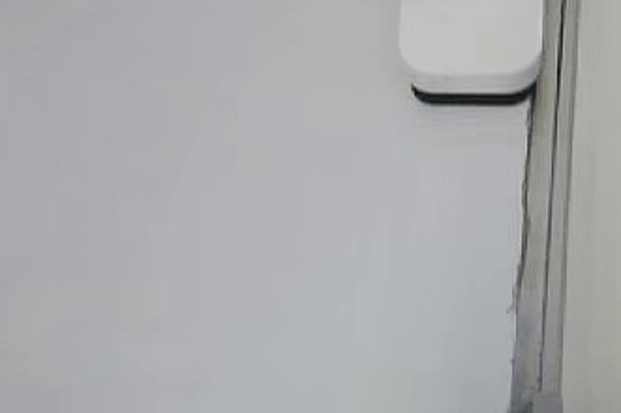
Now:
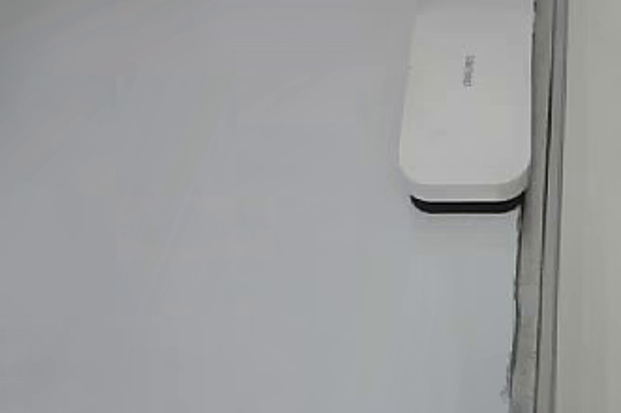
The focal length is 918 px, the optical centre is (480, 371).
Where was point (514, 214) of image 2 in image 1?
[524, 108]
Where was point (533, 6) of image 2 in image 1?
out of view
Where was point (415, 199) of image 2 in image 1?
[417, 90]
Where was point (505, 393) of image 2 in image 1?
[512, 309]
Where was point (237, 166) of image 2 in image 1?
[222, 48]
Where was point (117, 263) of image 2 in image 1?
[96, 158]
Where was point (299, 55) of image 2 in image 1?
out of view
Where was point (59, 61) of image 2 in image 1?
out of view
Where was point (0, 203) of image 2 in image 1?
out of view
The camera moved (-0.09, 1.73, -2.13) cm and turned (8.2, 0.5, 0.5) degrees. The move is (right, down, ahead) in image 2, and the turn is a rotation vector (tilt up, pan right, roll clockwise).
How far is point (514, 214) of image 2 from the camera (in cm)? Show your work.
Match in image 1: (524, 108)
Lens distortion: small
Without the rotation = (524, 108) rotated by (-8.2, -0.5, -0.5) degrees = (513, 245)
Shift in y = 245 − 214 = 31 px
Pixels from centre = 245 − 371 = -126 px
Depth = (focal length × move down − pixels from centre × move ahead) / shift = (918 × 1.73 − (-126) × (-2.13)) / 31 = (1588.14 − 268.38) / 31 = 1319.76 / 31 = 42.6 cm
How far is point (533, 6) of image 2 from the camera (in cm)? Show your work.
Match in image 1: out of view, so can't triangulate
Estimated depth ≈ 51.4 cm
